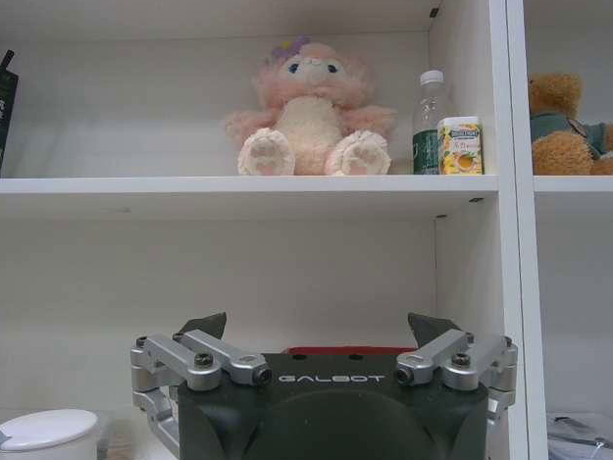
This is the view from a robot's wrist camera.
The camera is separated from the spot at pixel (324, 25) by 26.4 inches.
The camera sees the spot at pixel (592, 70) at a depth of 26.5 inches.
From the lens, the spot at pixel (104, 192) is about 17.1 inches away.
